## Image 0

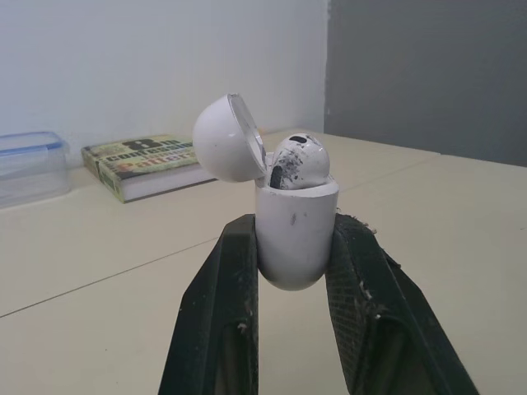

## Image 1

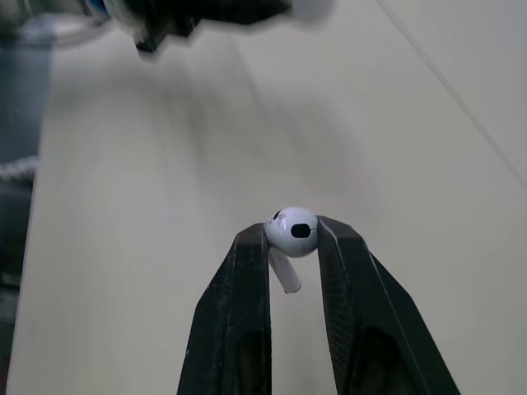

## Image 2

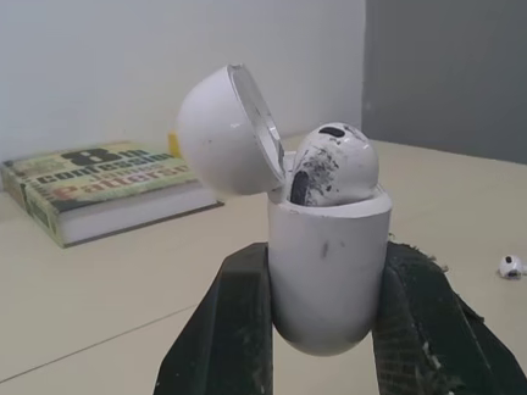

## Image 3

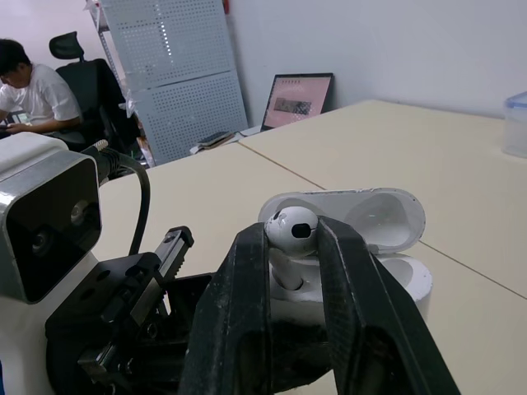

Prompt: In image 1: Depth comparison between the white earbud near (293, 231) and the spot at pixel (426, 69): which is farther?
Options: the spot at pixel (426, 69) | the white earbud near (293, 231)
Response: the spot at pixel (426, 69)

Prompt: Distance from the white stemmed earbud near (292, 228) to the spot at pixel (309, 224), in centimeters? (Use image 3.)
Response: 0.6cm

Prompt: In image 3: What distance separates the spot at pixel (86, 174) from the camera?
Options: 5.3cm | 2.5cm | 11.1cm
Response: 11.1cm

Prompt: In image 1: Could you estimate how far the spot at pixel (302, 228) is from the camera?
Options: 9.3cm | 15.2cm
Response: 9.3cm

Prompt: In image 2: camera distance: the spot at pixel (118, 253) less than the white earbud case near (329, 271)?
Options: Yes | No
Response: No

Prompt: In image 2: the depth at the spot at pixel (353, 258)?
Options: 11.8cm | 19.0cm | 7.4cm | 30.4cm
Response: 7.4cm

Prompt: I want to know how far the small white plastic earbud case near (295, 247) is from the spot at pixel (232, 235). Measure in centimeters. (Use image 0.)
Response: 1.5cm

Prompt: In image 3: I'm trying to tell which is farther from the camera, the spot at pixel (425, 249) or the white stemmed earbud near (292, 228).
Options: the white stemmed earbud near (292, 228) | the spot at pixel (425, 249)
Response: the spot at pixel (425, 249)

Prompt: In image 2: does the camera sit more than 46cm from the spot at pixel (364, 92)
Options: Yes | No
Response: Yes

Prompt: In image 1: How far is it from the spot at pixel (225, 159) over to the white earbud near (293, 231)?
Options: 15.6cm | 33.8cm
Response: 15.6cm

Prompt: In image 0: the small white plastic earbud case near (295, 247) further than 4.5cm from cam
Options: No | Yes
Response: Yes

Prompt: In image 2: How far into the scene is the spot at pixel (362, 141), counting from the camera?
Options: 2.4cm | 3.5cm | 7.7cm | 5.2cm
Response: 7.7cm

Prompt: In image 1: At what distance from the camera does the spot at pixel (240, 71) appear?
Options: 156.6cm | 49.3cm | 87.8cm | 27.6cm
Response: 27.6cm

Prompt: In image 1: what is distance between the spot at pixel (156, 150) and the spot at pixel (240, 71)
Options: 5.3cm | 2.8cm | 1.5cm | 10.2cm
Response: 10.2cm

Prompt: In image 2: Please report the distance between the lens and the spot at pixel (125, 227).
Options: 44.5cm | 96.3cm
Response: 44.5cm

